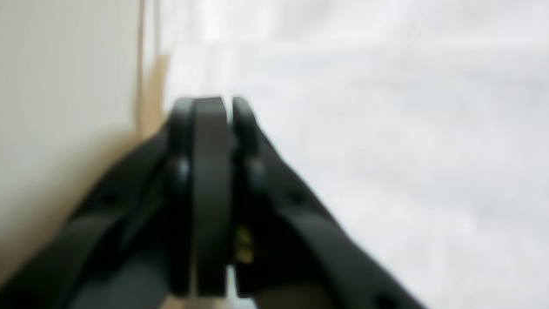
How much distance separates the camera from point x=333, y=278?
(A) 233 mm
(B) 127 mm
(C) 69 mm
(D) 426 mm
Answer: (C)
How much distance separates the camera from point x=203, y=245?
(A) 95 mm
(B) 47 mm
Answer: (A)
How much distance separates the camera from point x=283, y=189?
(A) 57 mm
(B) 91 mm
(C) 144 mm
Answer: (B)
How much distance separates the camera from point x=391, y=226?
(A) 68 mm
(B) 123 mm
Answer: (B)
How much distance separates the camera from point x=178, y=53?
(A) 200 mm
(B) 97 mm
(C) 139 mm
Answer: (C)
